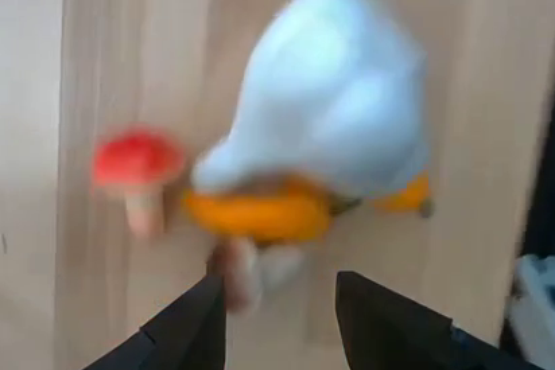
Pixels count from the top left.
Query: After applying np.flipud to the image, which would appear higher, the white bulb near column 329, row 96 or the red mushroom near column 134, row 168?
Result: The red mushroom.
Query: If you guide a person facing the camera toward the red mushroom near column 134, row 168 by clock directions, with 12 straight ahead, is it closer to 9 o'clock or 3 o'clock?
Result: 3 o'clock.
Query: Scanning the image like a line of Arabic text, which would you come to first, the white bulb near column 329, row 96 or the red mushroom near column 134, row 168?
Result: The white bulb.
